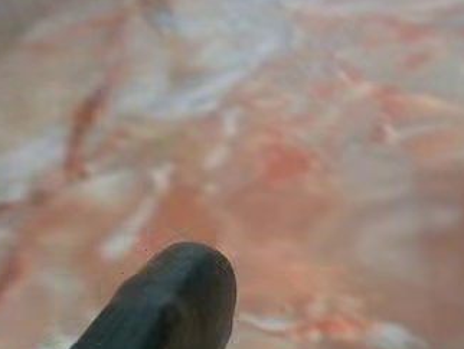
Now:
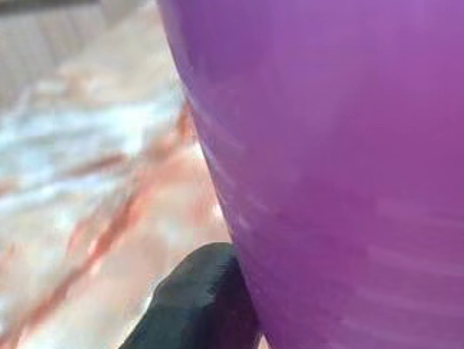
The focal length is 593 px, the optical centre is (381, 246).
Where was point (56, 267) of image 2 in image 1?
out of view
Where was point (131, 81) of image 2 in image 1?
[15, 122]
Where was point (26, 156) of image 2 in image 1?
out of view
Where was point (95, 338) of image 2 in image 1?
out of view
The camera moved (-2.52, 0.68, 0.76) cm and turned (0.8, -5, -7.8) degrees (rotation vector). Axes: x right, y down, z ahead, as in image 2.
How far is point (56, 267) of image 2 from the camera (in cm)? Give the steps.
Same point in image 1: out of view, so can't triangulate
Depth by eye ≈ 23.5 cm
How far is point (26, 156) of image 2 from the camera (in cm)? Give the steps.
Same point in image 1: out of view, so can't triangulate
Depth by eye ≈ 33.1 cm
